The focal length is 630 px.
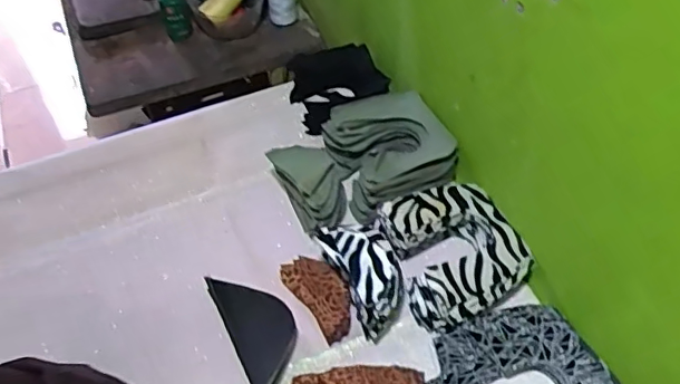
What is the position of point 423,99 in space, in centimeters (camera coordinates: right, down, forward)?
(11.2, -12.4, 84.4)

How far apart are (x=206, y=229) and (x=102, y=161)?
0.196 metres

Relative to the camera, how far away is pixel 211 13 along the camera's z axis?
1.023m

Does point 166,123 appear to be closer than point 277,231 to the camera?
No

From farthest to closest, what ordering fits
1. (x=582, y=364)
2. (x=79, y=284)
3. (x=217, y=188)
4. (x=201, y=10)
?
(x=201, y=10) > (x=217, y=188) > (x=79, y=284) > (x=582, y=364)

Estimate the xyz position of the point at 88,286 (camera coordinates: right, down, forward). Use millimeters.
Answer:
(-303, 114, 756)

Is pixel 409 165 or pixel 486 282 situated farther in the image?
pixel 409 165

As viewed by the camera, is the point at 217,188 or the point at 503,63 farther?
the point at 217,188

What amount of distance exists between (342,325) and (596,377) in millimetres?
262

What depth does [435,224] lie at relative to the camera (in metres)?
0.732

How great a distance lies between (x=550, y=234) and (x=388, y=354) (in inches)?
8.61

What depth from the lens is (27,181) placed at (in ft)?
2.790

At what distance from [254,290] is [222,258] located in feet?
0.207

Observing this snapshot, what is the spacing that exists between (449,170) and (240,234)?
276 millimetres

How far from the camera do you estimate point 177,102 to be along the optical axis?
1.023 metres

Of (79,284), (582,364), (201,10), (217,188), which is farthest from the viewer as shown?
(201,10)

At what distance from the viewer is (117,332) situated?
73.3 cm

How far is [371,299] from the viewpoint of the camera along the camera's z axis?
639mm

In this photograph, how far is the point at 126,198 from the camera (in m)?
0.862

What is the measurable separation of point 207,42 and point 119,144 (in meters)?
0.259

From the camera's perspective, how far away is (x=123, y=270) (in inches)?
29.97

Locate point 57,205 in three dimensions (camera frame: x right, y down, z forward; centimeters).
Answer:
(-38.4, 1.9, 85.3)

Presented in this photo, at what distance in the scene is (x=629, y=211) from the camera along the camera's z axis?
0.573 m
